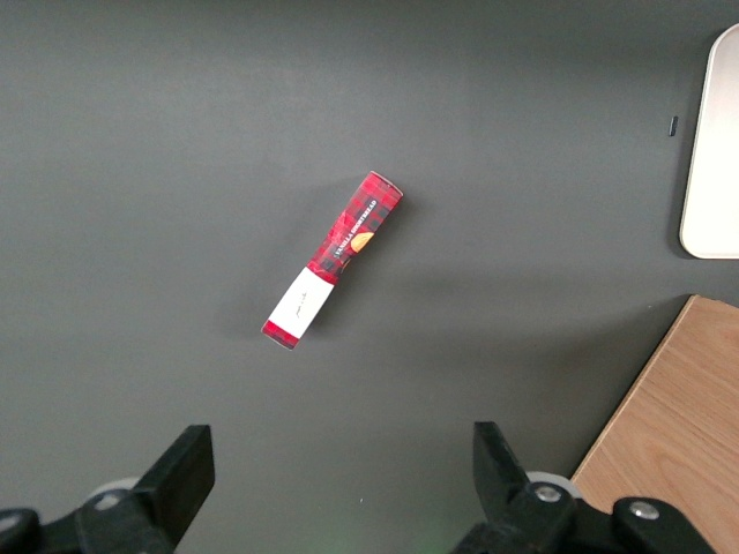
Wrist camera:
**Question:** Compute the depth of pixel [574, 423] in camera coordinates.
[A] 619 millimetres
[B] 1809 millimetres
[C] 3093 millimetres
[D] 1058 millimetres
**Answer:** [A]

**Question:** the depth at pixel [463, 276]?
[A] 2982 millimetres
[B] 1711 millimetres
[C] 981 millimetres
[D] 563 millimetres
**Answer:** [D]

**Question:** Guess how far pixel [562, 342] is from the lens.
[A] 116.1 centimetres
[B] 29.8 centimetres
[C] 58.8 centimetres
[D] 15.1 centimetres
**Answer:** [C]

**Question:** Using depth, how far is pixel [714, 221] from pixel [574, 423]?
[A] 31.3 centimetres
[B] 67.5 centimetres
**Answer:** [A]

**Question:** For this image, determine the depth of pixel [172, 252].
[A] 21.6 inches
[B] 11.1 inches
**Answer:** [A]

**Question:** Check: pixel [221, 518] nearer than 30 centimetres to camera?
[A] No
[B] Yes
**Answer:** [A]

